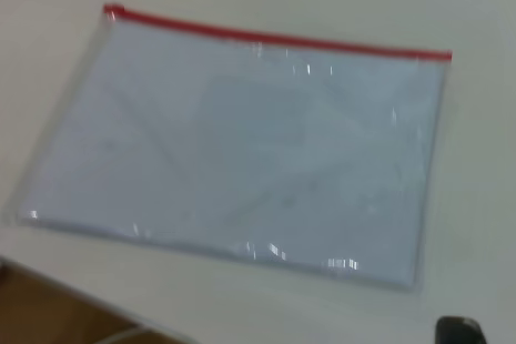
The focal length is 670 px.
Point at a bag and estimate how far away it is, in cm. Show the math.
Location: (254, 151)
Opposite edges: (57, 112), (429, 171)
Size in the image = √((429 − 57)² + (171 − 112)²) = 377 px
Physical size ≈ 31.4 cm
Distance from the camera = focal length × physical size ÷ size in the image = 670 × 31.4 ÷ 377 = 55.8 cm
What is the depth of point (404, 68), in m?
0.621
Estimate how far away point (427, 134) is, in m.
0.584
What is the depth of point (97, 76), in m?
0.591
